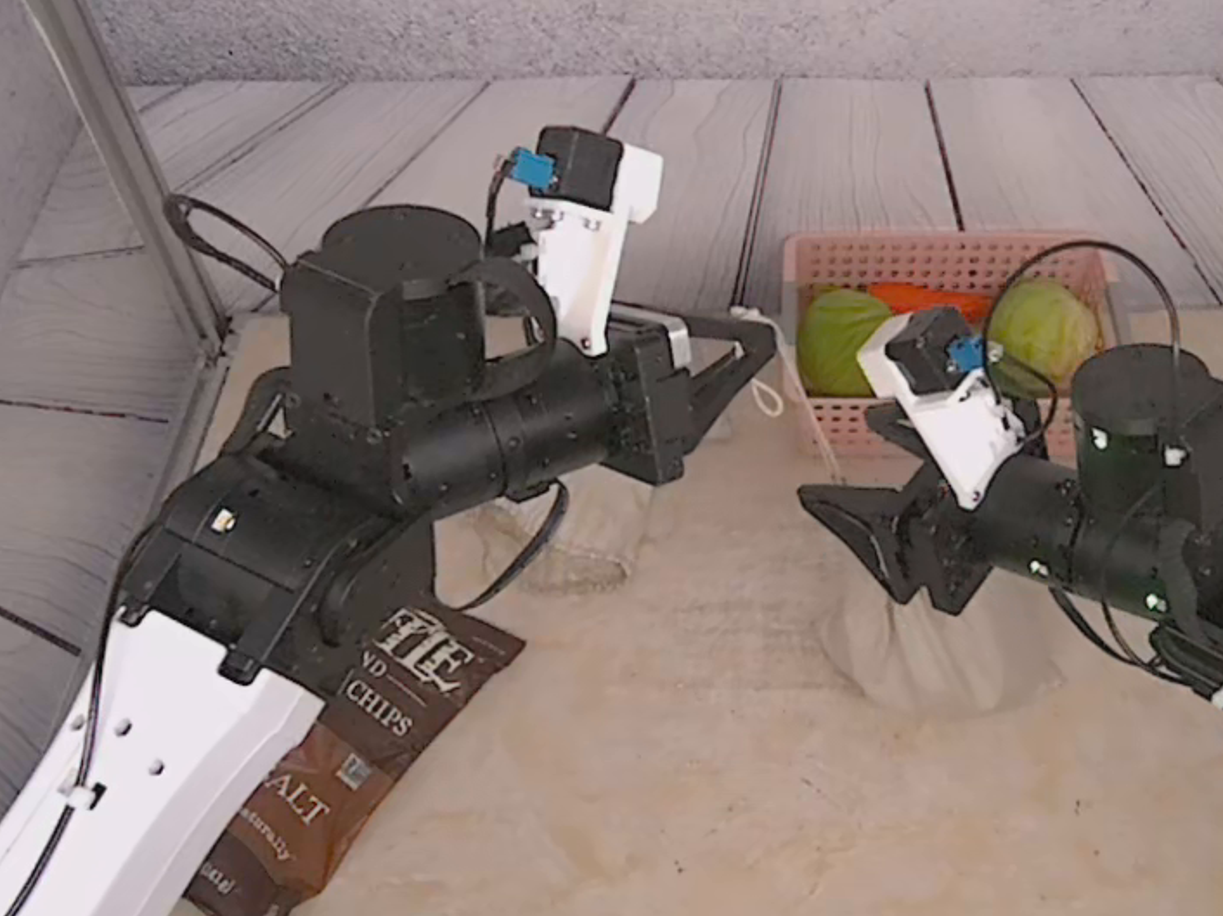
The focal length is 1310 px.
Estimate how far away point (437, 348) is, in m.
0.467
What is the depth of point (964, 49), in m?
1.062
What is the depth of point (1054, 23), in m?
1.043
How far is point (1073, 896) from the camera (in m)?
0.883
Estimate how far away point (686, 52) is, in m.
1.065
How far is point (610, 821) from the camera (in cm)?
92.7
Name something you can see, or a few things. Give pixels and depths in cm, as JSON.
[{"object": "pink plastic basket", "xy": [1041, 300], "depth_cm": 113.6}, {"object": "brown chips bag", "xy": [423, 676], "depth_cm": 95.5}, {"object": "orange carrot", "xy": [901, 296], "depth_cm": 123.2}]
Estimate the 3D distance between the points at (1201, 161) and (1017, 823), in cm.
59.3
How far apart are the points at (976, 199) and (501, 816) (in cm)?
65.8
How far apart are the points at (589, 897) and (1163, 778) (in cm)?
41.3
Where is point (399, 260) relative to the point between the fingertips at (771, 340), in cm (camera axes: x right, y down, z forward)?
-13.3, -1.9, -15.9
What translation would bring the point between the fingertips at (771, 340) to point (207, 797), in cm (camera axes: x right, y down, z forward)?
-18.7, 16.0, -18.9
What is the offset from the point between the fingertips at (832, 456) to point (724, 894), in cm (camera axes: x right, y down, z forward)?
-6.2, 30.1, 17.8
